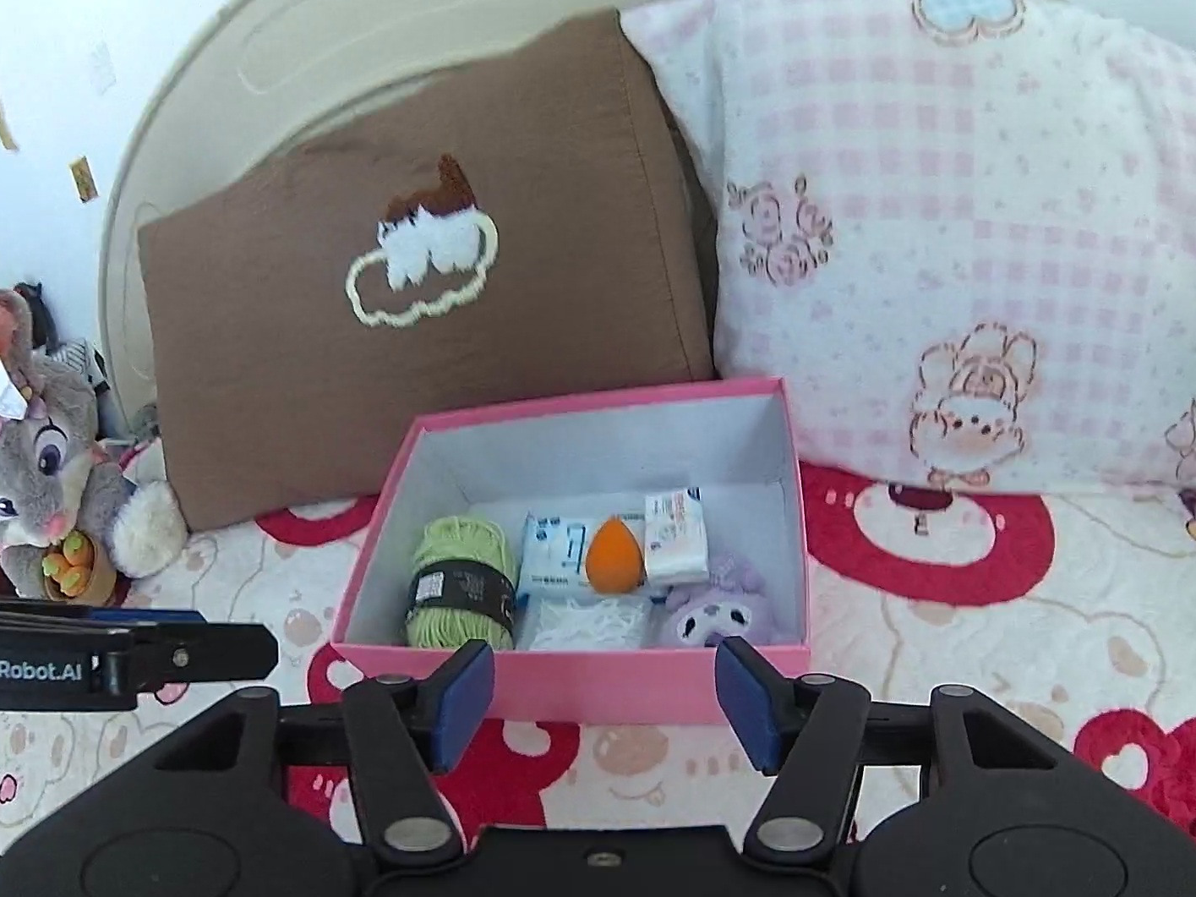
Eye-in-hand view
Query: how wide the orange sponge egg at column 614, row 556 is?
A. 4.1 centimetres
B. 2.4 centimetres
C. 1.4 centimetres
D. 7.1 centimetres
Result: A.
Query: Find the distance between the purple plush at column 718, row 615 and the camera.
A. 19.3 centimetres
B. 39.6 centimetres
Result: B.
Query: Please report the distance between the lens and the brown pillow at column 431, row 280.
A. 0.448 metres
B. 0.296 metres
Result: A.
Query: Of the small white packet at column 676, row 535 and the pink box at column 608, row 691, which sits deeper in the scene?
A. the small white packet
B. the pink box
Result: A.
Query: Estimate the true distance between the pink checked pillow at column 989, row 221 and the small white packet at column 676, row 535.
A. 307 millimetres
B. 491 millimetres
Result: A.
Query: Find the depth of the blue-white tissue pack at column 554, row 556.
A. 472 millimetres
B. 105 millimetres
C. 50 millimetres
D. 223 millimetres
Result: A.
